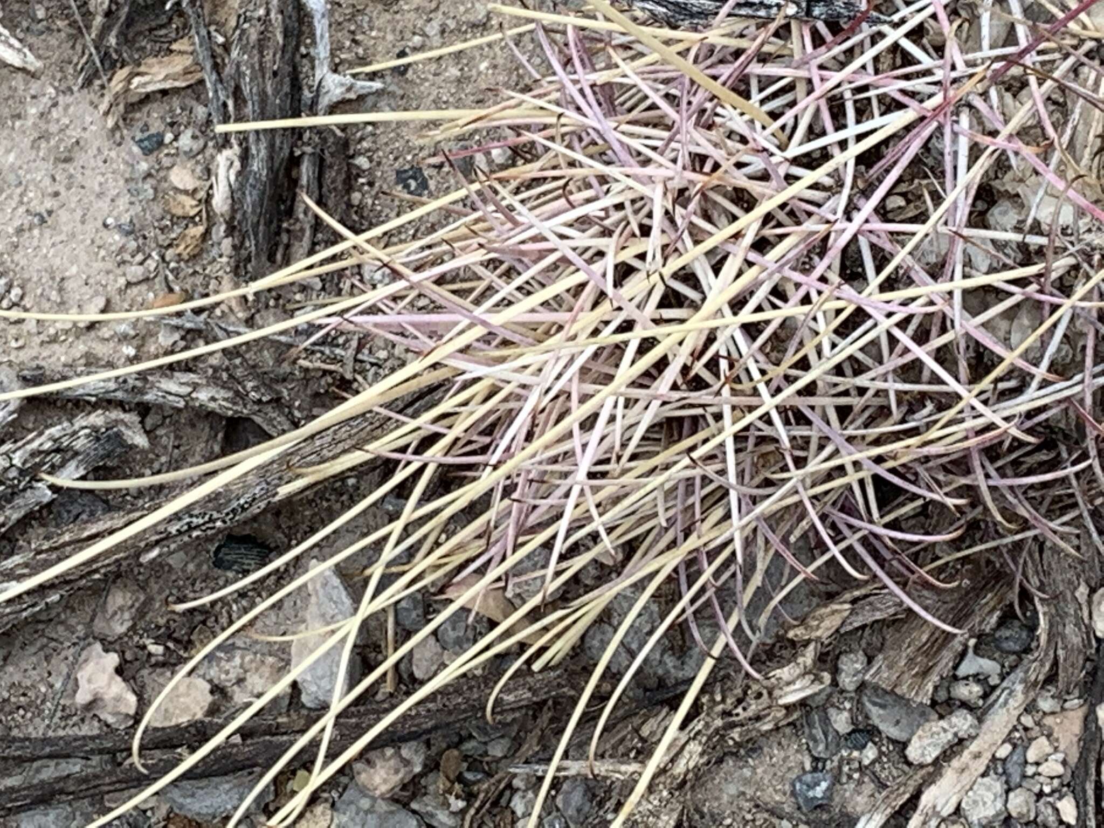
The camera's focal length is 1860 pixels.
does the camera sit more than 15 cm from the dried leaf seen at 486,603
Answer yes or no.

Yes

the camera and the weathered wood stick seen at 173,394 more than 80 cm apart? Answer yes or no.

No

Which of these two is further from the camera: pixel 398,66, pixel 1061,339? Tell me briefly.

Pixel 398,66 is deeper.

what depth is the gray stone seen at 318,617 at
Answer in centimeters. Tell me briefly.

It's roughly 35.4 cm from the lens.

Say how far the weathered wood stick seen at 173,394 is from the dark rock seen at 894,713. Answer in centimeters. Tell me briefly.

Best guess: 14.6 cm.

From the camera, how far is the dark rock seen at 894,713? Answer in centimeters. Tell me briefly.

Roughly 34.2 cm from the viewpoint.

